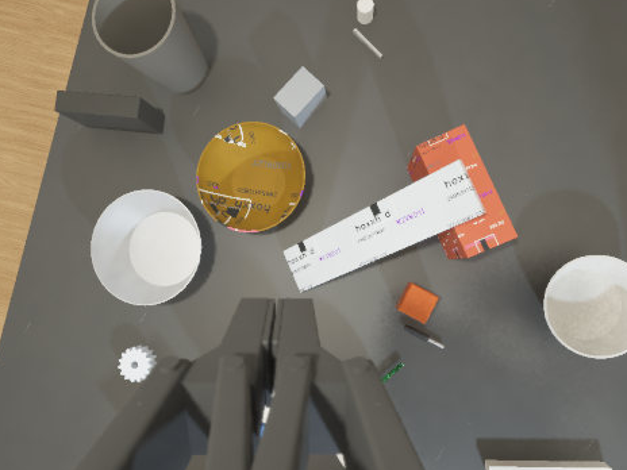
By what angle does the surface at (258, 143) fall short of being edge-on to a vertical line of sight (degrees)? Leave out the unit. 46
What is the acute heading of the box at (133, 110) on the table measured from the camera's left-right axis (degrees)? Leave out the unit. 7
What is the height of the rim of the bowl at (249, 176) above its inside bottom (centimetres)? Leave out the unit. 3.3
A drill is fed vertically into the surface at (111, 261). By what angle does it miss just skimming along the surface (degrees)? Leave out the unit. 23
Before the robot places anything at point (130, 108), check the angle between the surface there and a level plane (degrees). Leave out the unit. 1
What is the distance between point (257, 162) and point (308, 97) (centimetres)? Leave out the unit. 9.0
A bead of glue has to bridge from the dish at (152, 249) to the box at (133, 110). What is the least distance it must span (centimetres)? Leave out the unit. 7.2
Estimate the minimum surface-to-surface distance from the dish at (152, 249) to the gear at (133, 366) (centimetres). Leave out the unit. 5.8
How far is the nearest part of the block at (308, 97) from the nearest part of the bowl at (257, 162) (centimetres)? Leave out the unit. 1.9
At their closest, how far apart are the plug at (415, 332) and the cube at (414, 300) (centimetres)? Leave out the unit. 1.0
